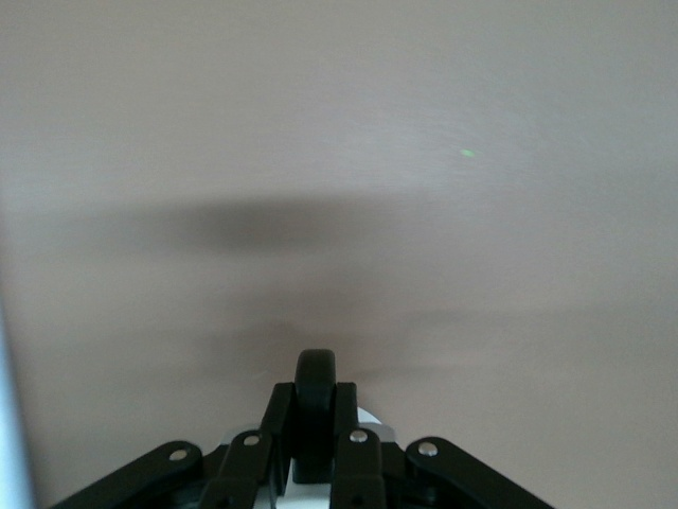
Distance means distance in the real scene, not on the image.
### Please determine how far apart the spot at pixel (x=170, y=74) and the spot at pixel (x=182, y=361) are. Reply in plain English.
Measured in 3D, the distance from the spot at pixel (x=170, y=74) to the spot at pixel (x=182, y=361) is 16.0 cm.

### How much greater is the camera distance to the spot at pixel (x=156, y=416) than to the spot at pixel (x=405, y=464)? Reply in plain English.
The distance from the camera to the spot at pixel (x=156, y=416) minus the distance to the spot at pixel (x=405, y=464) comes out to 13.6 cm.

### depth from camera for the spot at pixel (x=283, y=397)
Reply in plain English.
The camera sees the spot at pixel (x=283, y=397) at a depth of 14.6 cm.

